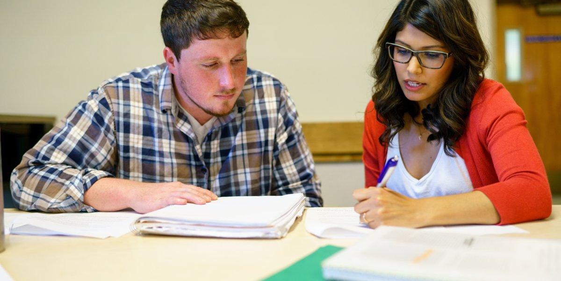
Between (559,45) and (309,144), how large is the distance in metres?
2.65

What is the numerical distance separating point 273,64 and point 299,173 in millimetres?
1313

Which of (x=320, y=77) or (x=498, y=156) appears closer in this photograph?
(x=498, y=156)

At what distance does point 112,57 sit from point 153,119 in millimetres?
1537

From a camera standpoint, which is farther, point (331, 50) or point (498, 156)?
point (331, 50)

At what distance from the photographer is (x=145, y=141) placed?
1545 mm

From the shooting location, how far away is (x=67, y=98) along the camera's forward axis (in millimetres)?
2922

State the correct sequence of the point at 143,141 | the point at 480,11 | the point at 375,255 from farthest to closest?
the point at 480,11 > the point at 143,141 > the point at 375,255

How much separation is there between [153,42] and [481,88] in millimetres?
2102

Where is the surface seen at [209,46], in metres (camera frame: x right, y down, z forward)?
(-0.21, -0.28, 1.41)

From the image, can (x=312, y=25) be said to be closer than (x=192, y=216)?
No

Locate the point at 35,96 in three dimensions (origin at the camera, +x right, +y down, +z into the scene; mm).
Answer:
(-1514, -273, 2930)

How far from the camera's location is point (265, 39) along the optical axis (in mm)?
2828

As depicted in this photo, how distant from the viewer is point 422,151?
146 cm

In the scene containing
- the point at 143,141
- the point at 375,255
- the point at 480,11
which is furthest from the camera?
the point at 480,11

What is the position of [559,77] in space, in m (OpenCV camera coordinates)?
(2.39, -0.54, 4.06)

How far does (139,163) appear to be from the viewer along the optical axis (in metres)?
1.55

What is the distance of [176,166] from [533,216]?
3.40 feet

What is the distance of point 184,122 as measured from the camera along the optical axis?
1.55 m

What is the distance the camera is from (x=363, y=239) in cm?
76

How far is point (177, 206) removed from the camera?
110 cm

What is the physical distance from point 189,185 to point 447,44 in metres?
0.79

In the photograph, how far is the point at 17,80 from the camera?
2932 millimetres
